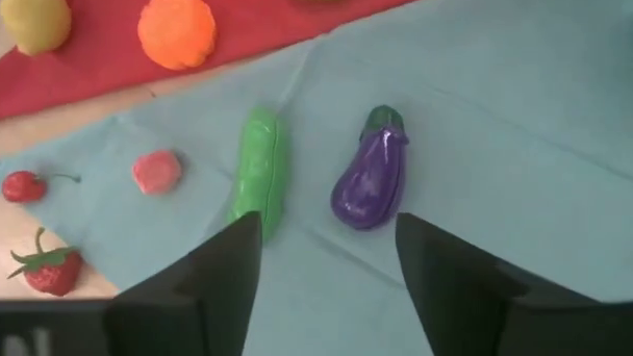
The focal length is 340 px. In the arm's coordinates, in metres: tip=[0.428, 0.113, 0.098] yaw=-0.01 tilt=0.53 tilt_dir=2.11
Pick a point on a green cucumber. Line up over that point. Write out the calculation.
Green cucumber: at (259, 185)
Going straight down, the gripper lands at: (365, 214)
Error right in the picture: about -0.063 m
Error up in the picture: about 0.017 m
Picture right, in the arm's axes = (cos(yaw), sin(yaw)) = (cos(-0.01), sin(-0.01)) = (1.000, -0.010)
Picture up, in the arm's axes = (-sin(yaw), cos(yaw)) = (0.010, 1.000)
Move = error right * picture right + error up * picture up = -0.063 * (1.000, -0.010) + 0.017 * (0.010, 1.000) = (-0.063, 0.018) m
Target = tip + move = (0.428, 0.113) + (-0.063, 0.018) = (0.365, 0.131) m
Length of the move = sqrt((-0.063)^2 + 0.018^2) = 0.066 m
Lined up before moving (within 0.02 m)? 0.066 >= 0.02, so no
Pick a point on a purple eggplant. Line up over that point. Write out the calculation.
Purple eggplant: at (370, 178)
Going straight down, the gripper lands at: (365, 214)
Error right in the picture: about 0.002 m
Error up in the picture: about 0.020 m
Picture right, in the arm's axes = (cos(yaw), sin(yaw)) = (cos(-0.01), sin(-0.01)) = (1.000, -0.010)
Picture up, in the arm's axes = (-sin(yaw), cos(yaw)) = (0.010, 1.000)
Move = error right * picture right + error up * picture up = 0.002 * (1.000, -0.010) + 0.020 * (0.010, 1.000) = (0.002, 0.020) m
Target = tip + move = (0.428, 0.113) + (0.002, 0.020) = (0.430, 0.133) m
Length of the move = sqrt(0.002^2 + 0.020^2) = 0.02010 m
Lined up before moving (within 0.02 m)? 0.02010 >= 0.02, so no
